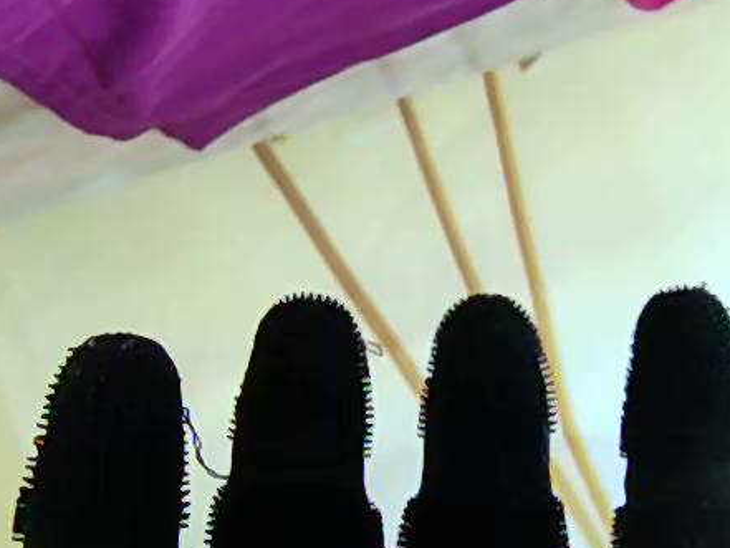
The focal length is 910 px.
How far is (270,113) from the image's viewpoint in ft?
1.569

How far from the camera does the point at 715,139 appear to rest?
25.42 inches

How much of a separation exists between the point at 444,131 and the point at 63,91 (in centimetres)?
33.1

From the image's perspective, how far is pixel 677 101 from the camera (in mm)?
641

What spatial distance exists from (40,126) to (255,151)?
20.7cm

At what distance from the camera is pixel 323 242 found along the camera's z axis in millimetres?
582

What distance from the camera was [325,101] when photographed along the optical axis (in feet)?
1.624

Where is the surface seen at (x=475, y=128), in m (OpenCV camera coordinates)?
(0.077, -0.097, 0.610)

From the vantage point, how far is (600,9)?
1.667 feet

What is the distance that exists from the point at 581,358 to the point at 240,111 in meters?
0.308

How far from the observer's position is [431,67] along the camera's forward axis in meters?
0.504

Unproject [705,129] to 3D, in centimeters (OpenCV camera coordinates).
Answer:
(25.2, -10.6, 64.5)

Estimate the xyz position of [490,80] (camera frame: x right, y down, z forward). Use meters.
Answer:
(0.087, -0.130, 0.613)

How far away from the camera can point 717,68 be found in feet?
2.129

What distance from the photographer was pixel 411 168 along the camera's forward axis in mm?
598
